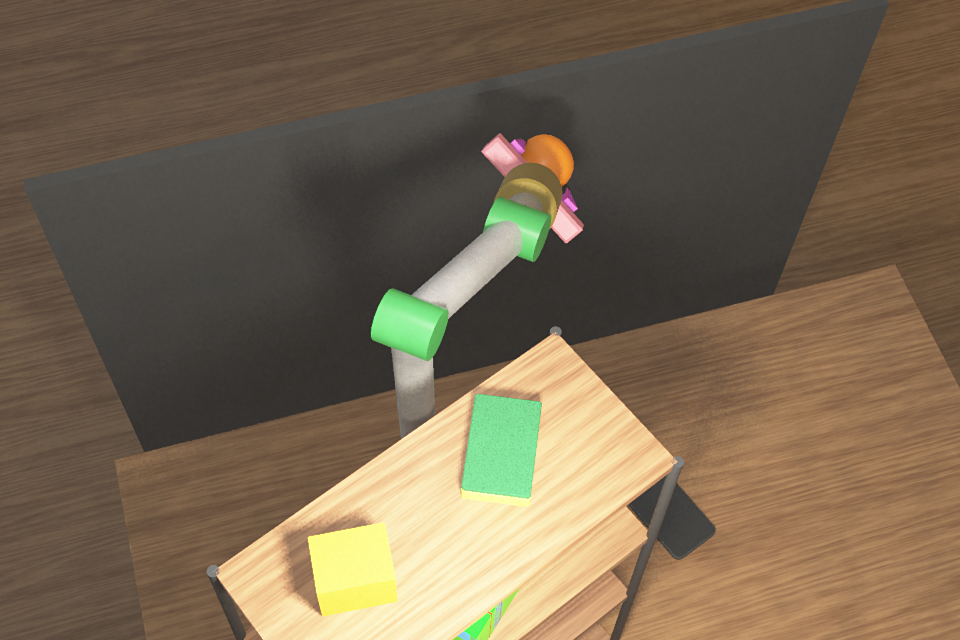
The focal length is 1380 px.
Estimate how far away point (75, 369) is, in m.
2.829
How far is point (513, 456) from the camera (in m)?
1.268
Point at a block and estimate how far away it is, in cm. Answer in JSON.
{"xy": [353, 569], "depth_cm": 117.4}
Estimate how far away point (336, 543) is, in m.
1.186
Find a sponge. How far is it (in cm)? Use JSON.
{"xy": [501, 450], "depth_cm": 127.0}
